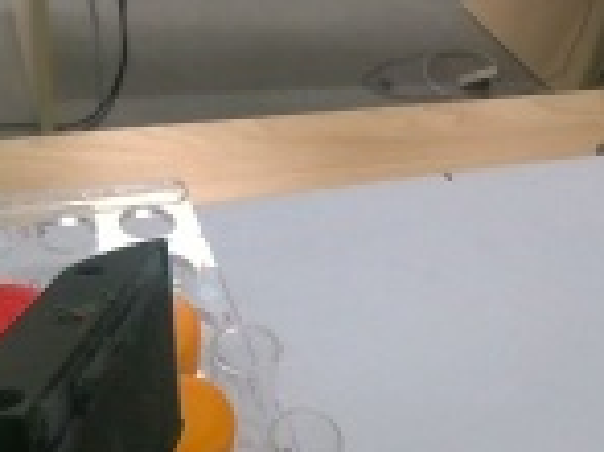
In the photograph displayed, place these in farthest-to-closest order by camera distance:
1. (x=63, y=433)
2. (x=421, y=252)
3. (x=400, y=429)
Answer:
(x=421, y=252)
(x=400, y=429)
(x=63, y=433)

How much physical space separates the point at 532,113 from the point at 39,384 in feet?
1.740

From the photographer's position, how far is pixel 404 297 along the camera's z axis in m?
0.374

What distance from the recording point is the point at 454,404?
1.076 feet

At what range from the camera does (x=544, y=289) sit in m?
0.390

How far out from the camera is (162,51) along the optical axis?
1.998 meters

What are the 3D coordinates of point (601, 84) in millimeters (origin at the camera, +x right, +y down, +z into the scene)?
(659, -311, 1935)

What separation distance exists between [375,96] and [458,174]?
152.7 centimetres

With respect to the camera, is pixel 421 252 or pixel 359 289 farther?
pixel 421 252

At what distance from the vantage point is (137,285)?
9.1cm

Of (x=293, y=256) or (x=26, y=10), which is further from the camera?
(x=26, y=10)

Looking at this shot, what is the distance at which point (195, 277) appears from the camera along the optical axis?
265mm

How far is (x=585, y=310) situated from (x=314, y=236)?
0.408 feet

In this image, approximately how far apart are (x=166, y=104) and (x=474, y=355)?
153.0 centimetres

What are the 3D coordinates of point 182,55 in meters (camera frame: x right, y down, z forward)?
(-0.254, -0.368, 2.000)

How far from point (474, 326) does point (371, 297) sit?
0.145 ft

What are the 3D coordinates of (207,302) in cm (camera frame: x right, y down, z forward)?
(-2.6, 2.2, 25.7)

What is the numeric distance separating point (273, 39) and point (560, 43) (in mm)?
659

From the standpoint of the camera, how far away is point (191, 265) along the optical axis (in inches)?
10.57

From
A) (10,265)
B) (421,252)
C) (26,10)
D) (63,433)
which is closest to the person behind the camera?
(63,433)

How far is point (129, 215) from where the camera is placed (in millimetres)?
284

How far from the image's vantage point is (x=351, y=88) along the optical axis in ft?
6.468

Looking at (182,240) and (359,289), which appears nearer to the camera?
(182,240)
